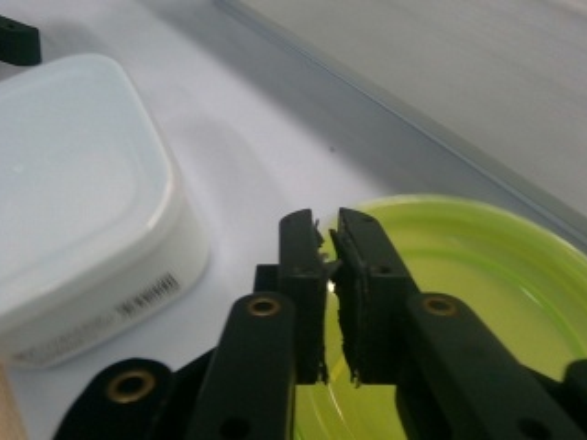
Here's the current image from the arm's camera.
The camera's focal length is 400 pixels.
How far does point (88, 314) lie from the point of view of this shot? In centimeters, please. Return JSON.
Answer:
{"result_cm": 15.2}
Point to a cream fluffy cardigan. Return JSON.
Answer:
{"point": null}
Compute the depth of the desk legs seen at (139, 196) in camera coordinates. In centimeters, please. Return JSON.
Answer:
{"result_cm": null}
